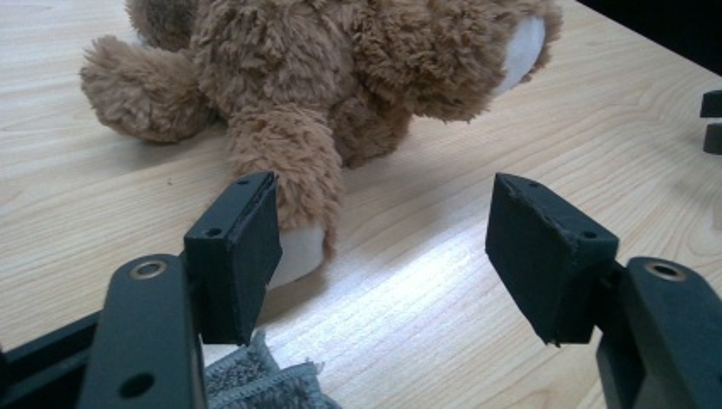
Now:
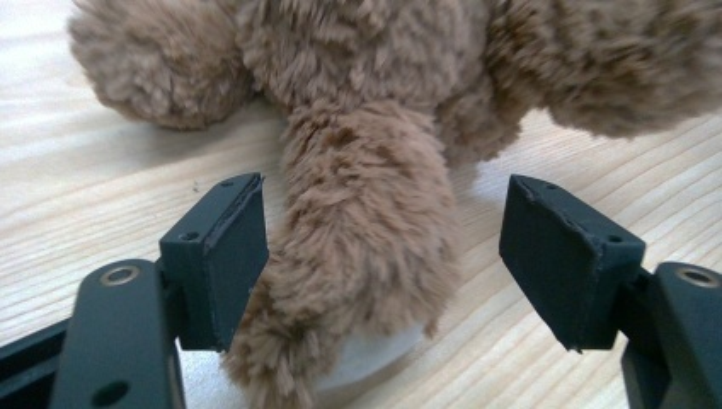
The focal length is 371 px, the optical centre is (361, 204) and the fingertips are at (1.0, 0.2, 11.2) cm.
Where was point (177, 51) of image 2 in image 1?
[154, 85]
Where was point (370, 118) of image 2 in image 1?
[277, 113]
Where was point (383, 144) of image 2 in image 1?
[284, 128]
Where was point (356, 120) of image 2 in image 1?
[268, 115]
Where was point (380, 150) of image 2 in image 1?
[281, 132]
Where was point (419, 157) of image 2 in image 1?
[308, 134]
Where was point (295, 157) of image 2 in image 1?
[232, 145]
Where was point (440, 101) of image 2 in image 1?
[330, 103]
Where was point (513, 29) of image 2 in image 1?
[364, 53]
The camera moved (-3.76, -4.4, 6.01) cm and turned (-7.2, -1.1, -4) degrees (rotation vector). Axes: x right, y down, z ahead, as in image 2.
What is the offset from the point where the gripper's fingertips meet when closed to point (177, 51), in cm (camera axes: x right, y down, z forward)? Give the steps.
In image 1: (154, 85)
Lens distortion: small
With the camera's turn undone = (154, 85) rotated by (7.2, 1.1, 4) degrees = (163, 18)
Disparity in y = 18 − 51 = -33 px
Pixels from centre = 18 − 204 = -186 px
Depth = (focal length × move down − pixels from centre × move ahead) / disparity = (371 × (-4.4) − (-186) × 6.01) / (-33) = (-1632.4 − (-1117.86)) / (-33) = -514.54 / (-33) = 15.6 cm
Right of the camera = (x − centre x) × depth / focal length = (177 − 361) × 15.6 / 371 = -7.7 cm
Down from the camera = (y − centre y) × depth / focal length = (51 − 204) × 15.6 / 371 = -6.4 cm
From the fingertips = (right, down, depth) − fingertips = (-7.7, -6.4, 15.6) − (1.0, 0.2, 11.2) = (-8.7, -6.6, 4.4) cm
Between the fingers? no
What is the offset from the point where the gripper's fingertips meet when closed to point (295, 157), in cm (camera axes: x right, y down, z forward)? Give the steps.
In image 1: (232, 145)
Lens distortion: small
With the camera's turn undone = (232, 145) rotated by (7.2, 1.1, 4) degrees = (242, 88)
Disparity in y = 88 − 157 = -69 px
Pixels from centre = 88 − 204 = -116 px
Depth = (focal length × move down − pixels from centre × move ahead) / disparity = (371 × (-4.4) − (-116) × 6.01) / (-69) = (-1632.4 − (-697.16)) / (-69) = -935.24 / (-69) = 13.6 cm
Right of the camera = (x − centre x) × depth / focal length = (295 − 361) × 13.6 / 371 = -2.4 cm
Down from the camera = (y − centre y) × depth / focal length = (157 − 204) × 13.6 / 371 = -1.7 cm
From the fingertips = (right, down, depth) − fingertips = (-2.4, -1.7, 13.6) − (1.0, 0.2, 11.2) = (-3.4, -1.9, 2.4) cm
Between the fingers? no
